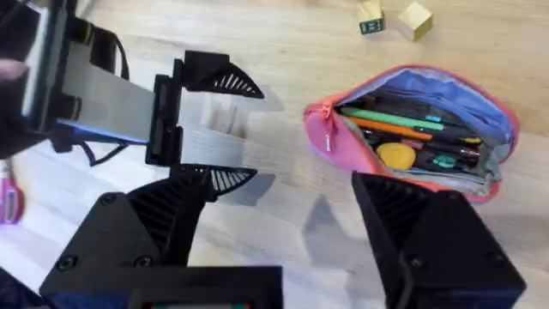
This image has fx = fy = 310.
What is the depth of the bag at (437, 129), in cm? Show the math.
True size ≈ 19.7 cm
Opposite edges: (321, 100), (513, 149)
Size in the image = √((513 - 321)² + (149 - 100)²) = 198 px
Depth = focal length × true size / size in the image = 310 × 19.7 / 198 = 30.8 cm
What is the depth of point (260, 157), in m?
0.46
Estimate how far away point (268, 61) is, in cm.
48.9
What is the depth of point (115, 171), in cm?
54.7
